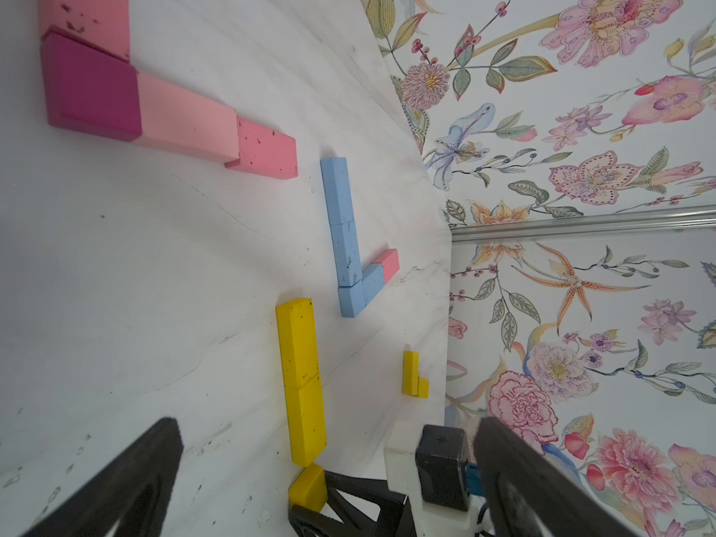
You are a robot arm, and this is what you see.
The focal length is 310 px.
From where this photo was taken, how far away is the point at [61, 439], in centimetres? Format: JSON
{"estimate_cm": 11.7}
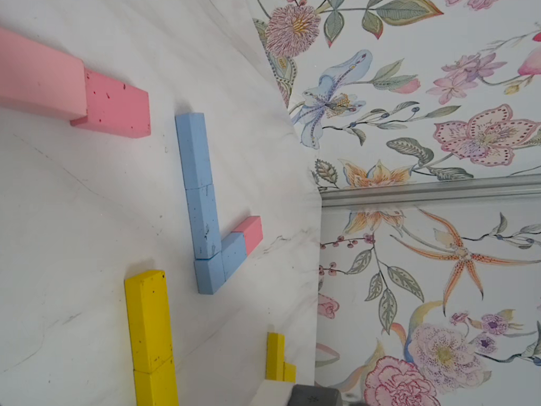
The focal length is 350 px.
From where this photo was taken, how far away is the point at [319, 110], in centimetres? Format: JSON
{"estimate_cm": 75.8}
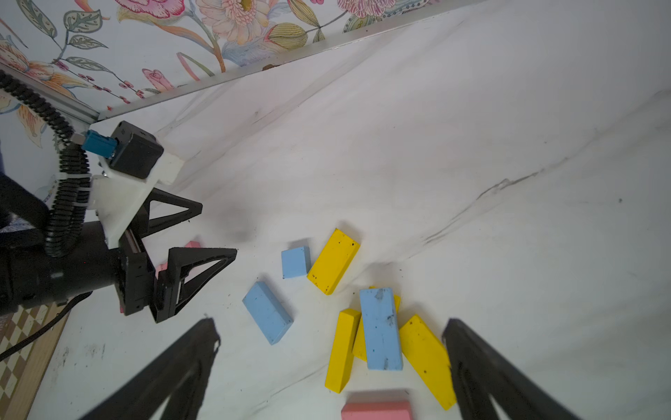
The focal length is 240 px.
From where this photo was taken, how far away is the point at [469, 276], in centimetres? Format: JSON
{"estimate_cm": 21.7}
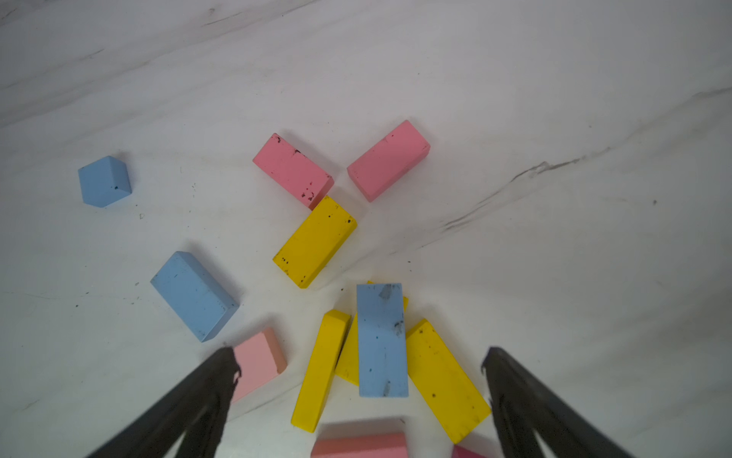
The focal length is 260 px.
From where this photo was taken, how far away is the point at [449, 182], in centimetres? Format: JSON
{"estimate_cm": 20.5}
